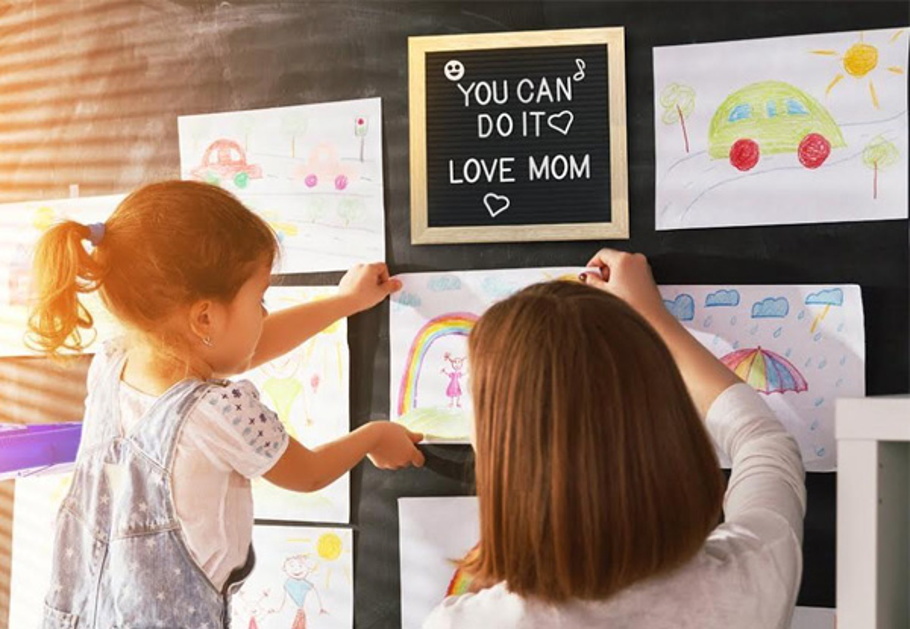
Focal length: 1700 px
> Depth reading at the white paper sheet seen at column 307, row 408, in feet? Roughly is fine. Return JSON.
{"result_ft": 7}
> how long the white paper sheet seen at column 307, row 408 is, in feet? Roughly is fine. Return JSON.
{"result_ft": 1}
> Quick check: the wooden frame of letter board seen at column 520, row 229 wider than 1 foot? Return JSON.
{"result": false}
